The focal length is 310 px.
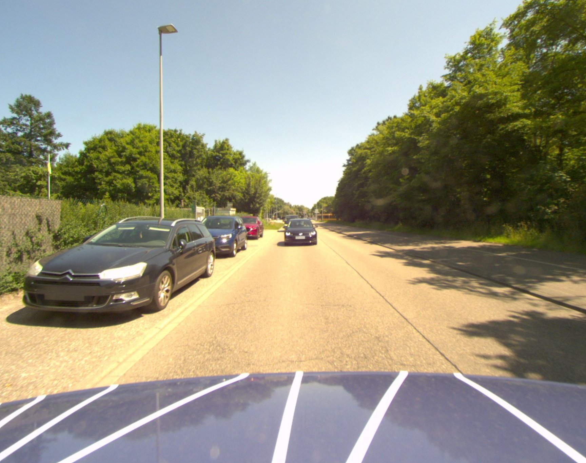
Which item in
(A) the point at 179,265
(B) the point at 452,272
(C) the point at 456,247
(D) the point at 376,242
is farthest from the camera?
(D) the point at 376,242

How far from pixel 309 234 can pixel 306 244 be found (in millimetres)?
1193

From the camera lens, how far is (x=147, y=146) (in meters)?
36.8

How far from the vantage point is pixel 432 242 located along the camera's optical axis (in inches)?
682

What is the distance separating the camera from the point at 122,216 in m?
9.23

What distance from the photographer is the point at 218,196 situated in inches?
1711

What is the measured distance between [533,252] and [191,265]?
12.1m

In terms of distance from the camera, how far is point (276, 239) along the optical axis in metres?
22.7

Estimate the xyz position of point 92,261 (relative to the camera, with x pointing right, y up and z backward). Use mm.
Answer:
(-3089, -451, -4863)

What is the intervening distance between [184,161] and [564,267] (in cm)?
4500

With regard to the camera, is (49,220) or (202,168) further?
(202,168)

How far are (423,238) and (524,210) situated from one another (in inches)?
213

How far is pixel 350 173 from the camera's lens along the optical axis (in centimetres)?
6263

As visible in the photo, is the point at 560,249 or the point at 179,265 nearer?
the point at 179,265

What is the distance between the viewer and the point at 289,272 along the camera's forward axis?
29.8ft

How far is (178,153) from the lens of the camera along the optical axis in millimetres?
41439

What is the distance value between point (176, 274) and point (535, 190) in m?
17.5

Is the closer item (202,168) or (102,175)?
(102,175)

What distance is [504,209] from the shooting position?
18.2 metres

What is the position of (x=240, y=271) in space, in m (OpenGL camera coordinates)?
(-1.60, -1.24, -9.63)

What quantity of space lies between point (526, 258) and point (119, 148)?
48.2 metres

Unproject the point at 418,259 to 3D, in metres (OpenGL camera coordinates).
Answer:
(4.86, -1.09, -11.90)

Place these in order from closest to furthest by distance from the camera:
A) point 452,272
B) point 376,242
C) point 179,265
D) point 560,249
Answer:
point 179,265, point 452,272, point 560,249, point 376,242
